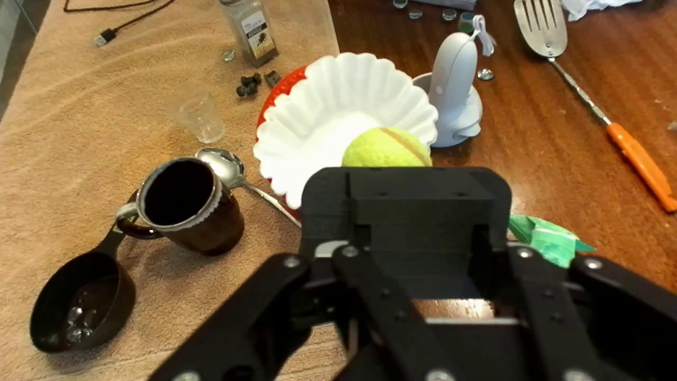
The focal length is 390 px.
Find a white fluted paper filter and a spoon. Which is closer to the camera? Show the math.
White fluted paper filter: pixel (356, 96), depth ≈ 36.5 cm
Spoon: pixel (226, 164), depth ≈ 43.7 cm
Depths: 36.5 < 43.7
Closer: white fluted paper filter
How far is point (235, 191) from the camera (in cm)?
43.5
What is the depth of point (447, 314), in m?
0.35
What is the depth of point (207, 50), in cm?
56.7
